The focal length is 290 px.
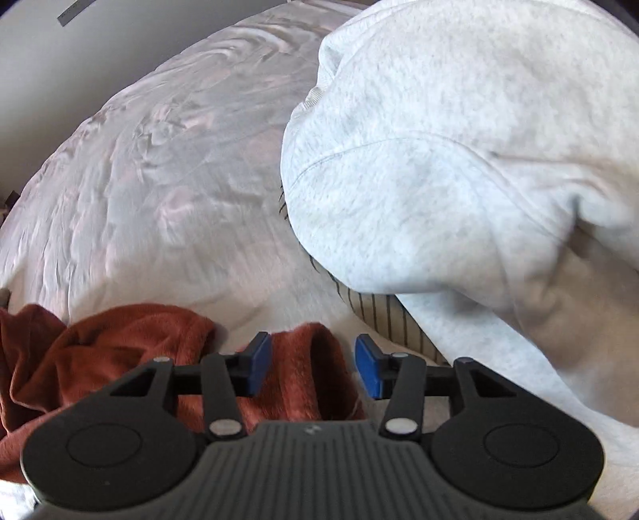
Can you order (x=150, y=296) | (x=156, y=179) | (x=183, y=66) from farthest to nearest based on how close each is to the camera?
(x=183, y=66) > (x=156, y=179) > (x=150, y=296)

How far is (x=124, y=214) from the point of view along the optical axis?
1.340 ft

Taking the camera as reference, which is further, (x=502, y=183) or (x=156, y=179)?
(x=156, y=179)

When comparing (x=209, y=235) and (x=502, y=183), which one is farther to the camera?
(x=209, y=235)

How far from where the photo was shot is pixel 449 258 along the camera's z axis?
0.13 meters

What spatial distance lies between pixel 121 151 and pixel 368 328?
622 mm

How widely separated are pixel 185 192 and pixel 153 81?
65.2cm

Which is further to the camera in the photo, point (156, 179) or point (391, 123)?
point (156, 179)

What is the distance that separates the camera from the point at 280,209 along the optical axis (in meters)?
0.31

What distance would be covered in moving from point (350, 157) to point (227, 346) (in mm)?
199

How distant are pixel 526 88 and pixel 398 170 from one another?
0.266ft

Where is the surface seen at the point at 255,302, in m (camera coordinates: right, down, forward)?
(-0.056, 0.031, 0.282)

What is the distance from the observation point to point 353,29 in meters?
0.20

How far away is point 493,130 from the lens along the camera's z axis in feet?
0.33

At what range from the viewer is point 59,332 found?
315mm

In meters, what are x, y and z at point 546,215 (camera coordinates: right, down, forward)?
(0.080, -0.019, 0.080)

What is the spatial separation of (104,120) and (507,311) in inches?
42.67

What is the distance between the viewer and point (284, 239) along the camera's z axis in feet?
1.00

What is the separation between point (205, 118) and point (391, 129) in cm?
42.8

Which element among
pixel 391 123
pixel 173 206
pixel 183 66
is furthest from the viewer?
pixel 183 66

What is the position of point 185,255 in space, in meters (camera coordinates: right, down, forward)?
(-0.151, -0.017, 0.331)

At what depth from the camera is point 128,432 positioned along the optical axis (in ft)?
0.16

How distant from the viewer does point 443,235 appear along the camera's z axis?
13.3cm
